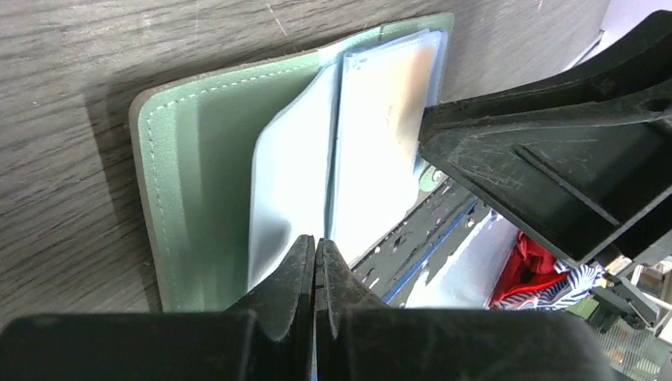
- the surface at <167, 306> depth from viewpoint: 12 centimeters.
- viewer distance to the surface at <256, 141>: 12 centimeters.
- distance the surface at <19, 225> to the surface at <96, 164>: 2 centimeters.
- estimated depth of the surface at <19, 225>: 8 centimeters.
- depth to the surface at <643, 35>: 18 centimeters.
